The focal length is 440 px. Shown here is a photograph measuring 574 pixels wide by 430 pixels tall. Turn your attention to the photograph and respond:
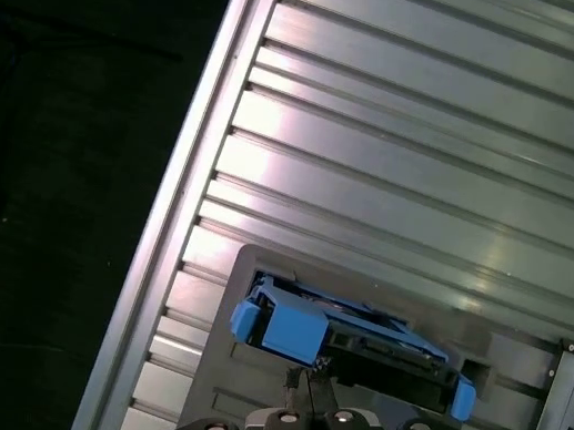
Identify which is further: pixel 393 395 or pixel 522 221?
pixel 522 221

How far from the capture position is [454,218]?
1.202 feet

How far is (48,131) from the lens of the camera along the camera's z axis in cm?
115.5

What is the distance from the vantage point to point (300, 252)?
36.3 cm

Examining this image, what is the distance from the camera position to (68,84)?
1.159m

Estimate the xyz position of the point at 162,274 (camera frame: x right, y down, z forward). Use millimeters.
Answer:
(-102, 49, 359)

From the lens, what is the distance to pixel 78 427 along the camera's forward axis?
0.354 m

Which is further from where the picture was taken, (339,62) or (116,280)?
(116,280)

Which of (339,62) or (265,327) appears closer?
(265,327)

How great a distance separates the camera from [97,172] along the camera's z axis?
1.153 m

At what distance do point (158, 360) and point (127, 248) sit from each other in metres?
0.845

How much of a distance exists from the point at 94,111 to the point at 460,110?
3.427ft

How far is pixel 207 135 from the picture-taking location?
364 millimetres

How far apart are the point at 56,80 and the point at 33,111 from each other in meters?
0.102

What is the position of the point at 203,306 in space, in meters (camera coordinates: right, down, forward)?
(-0.068, 0.075, 0.359)

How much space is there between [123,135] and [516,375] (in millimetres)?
1065

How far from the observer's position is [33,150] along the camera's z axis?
1153mm

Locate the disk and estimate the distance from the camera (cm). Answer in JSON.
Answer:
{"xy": [359, 344], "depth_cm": 20.8}
